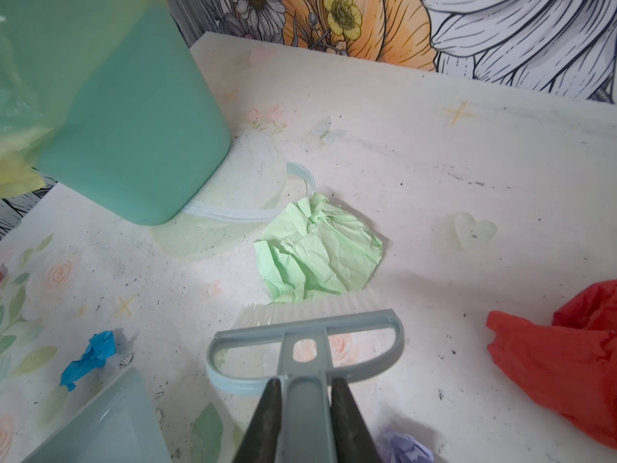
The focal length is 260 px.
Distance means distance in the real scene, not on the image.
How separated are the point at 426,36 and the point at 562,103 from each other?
0.159 meters

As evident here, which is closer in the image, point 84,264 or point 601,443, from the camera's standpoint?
point 601,443

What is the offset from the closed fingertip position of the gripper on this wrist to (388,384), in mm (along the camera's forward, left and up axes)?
(104, -64, -56)

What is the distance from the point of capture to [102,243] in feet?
1.158

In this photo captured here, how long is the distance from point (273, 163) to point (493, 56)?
270 millimetres

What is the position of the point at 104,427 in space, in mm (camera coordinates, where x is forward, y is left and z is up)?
(208, 171, -154)

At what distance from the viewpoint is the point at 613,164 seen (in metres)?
0.226

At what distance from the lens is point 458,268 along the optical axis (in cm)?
22.0

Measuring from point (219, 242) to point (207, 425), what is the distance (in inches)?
6.58

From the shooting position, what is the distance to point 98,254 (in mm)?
345

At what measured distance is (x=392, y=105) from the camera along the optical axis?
32.2 centimetres

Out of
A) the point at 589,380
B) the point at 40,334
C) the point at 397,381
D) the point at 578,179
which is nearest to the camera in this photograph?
the point at 589,380

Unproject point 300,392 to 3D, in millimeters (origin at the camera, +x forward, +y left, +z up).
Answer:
(82, 3, -49)

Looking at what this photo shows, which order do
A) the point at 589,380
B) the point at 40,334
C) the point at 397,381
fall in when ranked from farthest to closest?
the point at 40,334 > the point at 397,381 > the point at 589,380

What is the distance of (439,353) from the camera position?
196 mm

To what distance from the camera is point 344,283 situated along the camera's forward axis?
233 mm

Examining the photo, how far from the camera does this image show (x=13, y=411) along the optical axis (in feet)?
0.897

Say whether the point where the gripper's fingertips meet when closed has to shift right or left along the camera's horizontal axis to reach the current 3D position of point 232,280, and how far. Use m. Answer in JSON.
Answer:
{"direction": "left", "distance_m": 0.079}

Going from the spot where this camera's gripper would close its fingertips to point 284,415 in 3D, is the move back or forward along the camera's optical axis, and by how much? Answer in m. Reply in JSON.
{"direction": "back", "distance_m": 0.019}

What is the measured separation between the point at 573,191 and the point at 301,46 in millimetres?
417

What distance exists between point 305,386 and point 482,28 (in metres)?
0.367

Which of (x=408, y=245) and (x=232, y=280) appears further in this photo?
(x=232, y=280)

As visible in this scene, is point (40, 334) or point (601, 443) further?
point (40, 334)

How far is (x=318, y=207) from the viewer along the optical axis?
10.28 inches

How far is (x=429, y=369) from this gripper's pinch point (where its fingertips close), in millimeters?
145

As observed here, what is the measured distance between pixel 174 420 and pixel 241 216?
0.648ft

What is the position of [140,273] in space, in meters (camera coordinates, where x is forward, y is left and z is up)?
(0.311, 0.203, -0.048)
